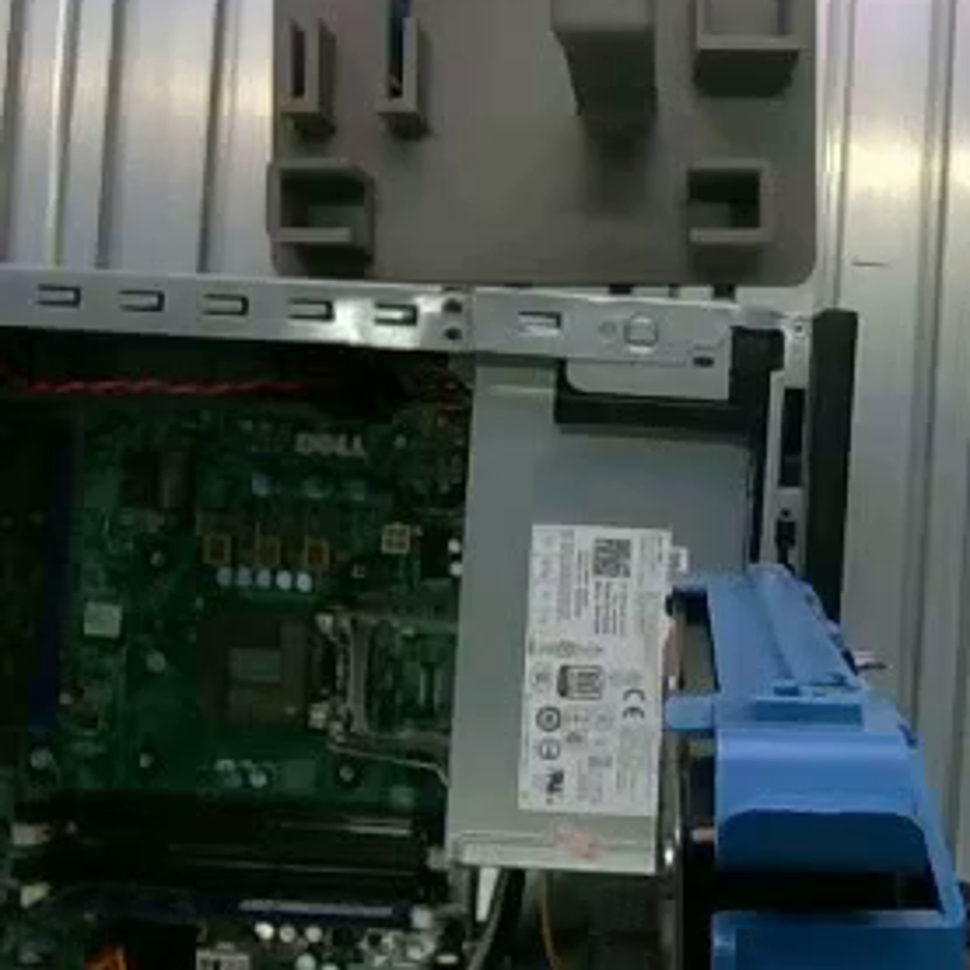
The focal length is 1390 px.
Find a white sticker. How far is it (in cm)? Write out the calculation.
Position in the image: (597, 579)
Edge pixels: (592, 815), (607, 531)
Span in the image = √((607 - 592)² + (815 - 531)²) = 284 px
Actual span ≈ 7.7 cm
Depth = focal length × actual span / span in the image = 1390 × 7.7 / 284 = 37.7 cm
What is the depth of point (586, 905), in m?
0.521
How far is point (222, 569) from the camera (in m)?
0.510
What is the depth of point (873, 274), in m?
0.539
